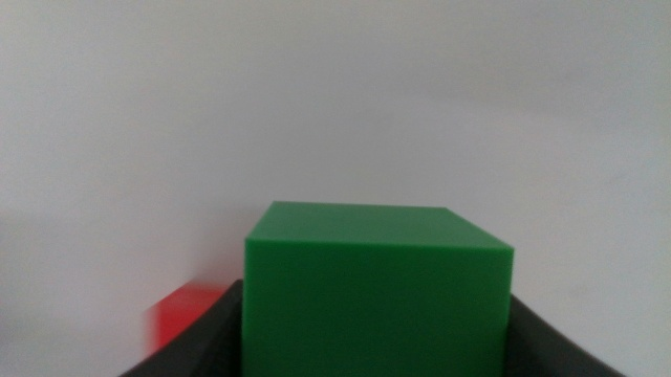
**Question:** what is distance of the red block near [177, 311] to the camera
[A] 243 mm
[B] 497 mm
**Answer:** [A]

